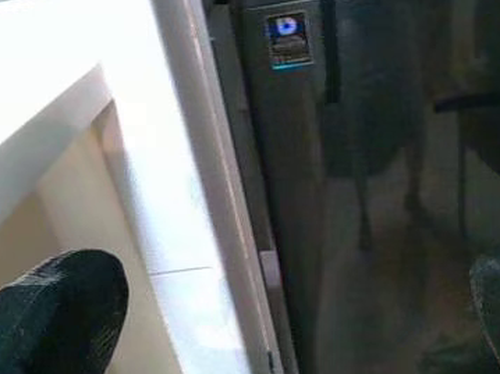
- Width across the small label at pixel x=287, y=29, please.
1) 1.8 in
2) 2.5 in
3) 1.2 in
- 1
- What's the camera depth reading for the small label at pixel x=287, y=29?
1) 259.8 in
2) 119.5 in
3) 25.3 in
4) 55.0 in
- 3
